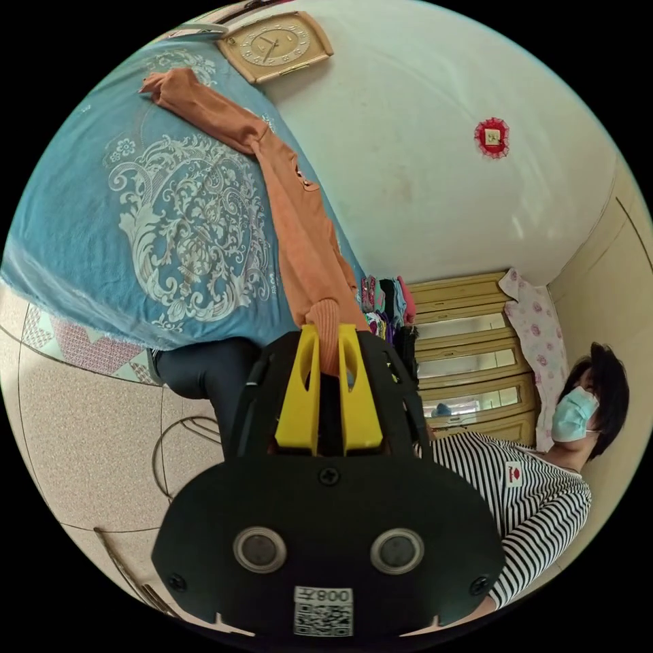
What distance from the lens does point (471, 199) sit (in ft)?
4.372

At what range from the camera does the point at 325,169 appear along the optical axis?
123.3 centimetres

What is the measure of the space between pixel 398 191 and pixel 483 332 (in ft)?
7.345

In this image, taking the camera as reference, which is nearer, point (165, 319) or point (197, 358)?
point (165, 319)

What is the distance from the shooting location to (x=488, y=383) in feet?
6.757

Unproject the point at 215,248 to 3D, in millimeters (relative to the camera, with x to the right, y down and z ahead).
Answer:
(-300, -223, 428)

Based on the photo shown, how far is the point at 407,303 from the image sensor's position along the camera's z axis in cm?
219.3

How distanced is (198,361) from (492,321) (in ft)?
11.024

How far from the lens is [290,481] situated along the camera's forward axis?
4.7cm

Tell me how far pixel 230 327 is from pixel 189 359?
0.675 feet

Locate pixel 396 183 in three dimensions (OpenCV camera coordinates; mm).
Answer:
(609, -1331, 1345)

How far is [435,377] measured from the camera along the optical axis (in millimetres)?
2386

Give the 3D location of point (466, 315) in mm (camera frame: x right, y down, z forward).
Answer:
(2028, -258, 2381)

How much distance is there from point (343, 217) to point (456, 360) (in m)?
2.360

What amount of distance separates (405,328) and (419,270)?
1057 millimetres

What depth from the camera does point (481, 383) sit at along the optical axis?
2103 millimetres

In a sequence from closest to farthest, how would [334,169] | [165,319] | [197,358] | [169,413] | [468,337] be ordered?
[165,319] < [197,358] < [169,413] < [334,169] < [468,337]

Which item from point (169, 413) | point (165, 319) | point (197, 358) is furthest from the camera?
point (169, 413)

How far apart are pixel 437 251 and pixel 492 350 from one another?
1615 mm

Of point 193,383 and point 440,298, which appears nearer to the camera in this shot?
point 193,383

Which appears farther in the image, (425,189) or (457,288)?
(457,288)

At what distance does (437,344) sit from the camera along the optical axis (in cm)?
247.9

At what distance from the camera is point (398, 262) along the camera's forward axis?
2419mm
